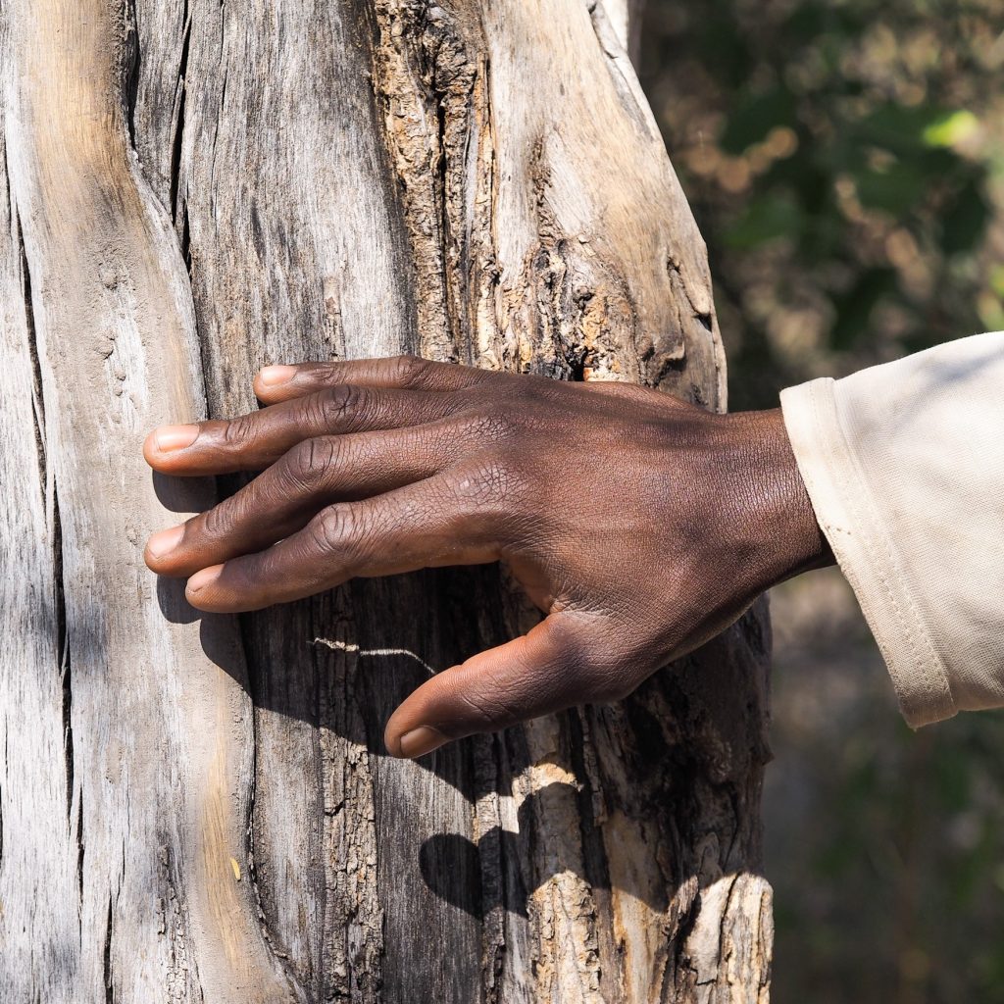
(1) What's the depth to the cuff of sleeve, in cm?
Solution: 49.0 cm
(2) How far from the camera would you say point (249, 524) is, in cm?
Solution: 47.3 cm
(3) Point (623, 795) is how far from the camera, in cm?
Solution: 54.3 cm
